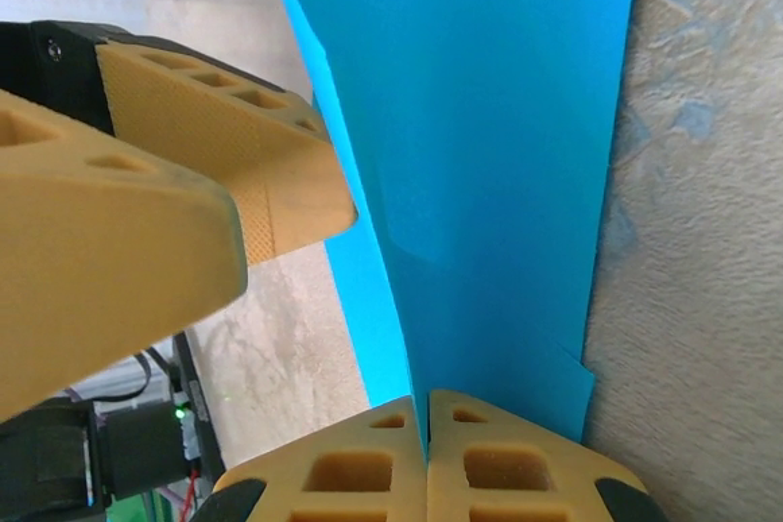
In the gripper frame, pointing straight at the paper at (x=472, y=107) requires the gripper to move up.
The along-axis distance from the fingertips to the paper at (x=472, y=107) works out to 0.7 cm.
